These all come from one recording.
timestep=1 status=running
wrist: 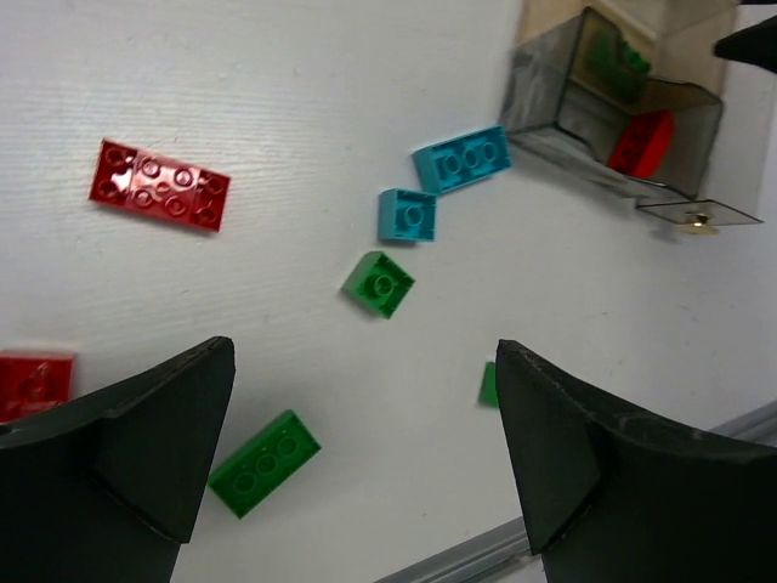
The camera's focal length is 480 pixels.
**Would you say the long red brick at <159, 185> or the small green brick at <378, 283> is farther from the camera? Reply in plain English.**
The small green brick lies farther out.

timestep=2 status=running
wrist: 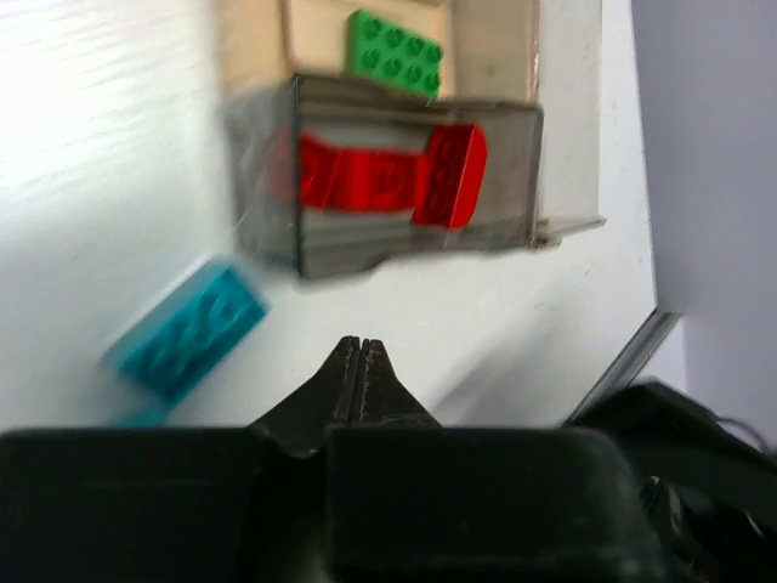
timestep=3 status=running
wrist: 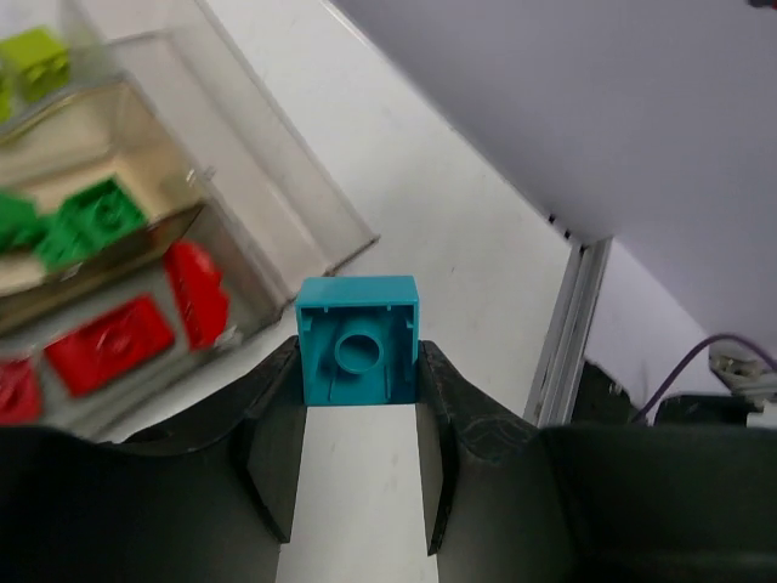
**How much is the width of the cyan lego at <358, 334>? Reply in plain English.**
Around 32 millimeters, I'd say.

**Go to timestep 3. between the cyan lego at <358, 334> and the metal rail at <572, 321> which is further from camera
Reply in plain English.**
It's the metal rail.

